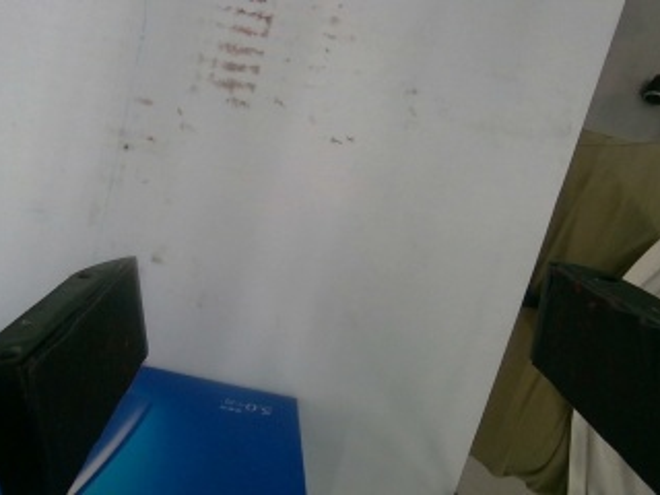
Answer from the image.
- Need depth of pixel (632,359) from the camera. (in cm) Roughly is fine. Digits only.
= 8
- how much further back is pixel (621,182) compared to pixel (506,242)
(in cm) Roughly is fine. Digits only.
= 11
- Length of the straight line joining pixel (120,149) and pixel (621,182)? (in cm) Roughly is fine. Digits only.
= 44
- Camera distance of pixel (234,289)? (in cm) Roughly is fine. Digits only.
= 31
- What's the camera's distance to pixel (460,312)? (in cm) Roughly is fine. Digits only.
= 33
